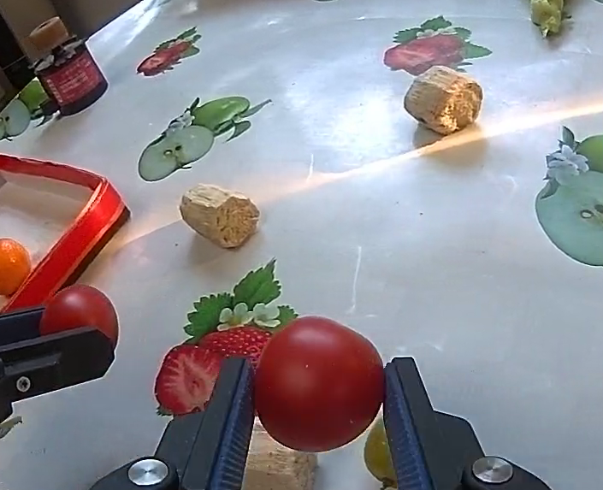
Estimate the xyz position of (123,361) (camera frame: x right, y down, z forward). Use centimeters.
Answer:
(-8.7, 5.7, 24.2)

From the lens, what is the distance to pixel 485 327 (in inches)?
7.74

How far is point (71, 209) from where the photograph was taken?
34.4cm

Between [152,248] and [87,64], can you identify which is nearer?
[152,248]

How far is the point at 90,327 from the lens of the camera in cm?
17.8

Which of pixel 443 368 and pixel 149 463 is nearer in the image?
pixel 149 463

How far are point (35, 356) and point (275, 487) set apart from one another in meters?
0.092

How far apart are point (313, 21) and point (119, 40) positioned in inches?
10.30

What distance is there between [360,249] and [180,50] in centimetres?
34.6

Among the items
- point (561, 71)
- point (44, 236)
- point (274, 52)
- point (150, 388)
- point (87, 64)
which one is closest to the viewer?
point (150, 388)

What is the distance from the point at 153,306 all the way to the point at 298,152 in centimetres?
12.2

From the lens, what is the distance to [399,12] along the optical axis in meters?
0.402

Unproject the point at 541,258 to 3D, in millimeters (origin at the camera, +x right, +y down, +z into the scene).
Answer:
(102, 6, 208)

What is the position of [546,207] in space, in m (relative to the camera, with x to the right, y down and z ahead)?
(0.113, -0.017, 0.226)

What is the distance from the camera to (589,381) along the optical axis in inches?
6.57

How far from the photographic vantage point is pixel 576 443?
6.07 inches

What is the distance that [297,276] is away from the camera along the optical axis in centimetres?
24.5

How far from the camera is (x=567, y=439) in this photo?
156mm

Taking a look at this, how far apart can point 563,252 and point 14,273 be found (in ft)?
0.985

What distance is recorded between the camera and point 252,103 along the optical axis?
364mm

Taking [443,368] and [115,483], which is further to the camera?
[443,368]

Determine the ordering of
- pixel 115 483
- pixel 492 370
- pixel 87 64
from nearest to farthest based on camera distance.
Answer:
pixel 115 483 < pixel 492 370 < pixel 87 64

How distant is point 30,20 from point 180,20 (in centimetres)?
162.0
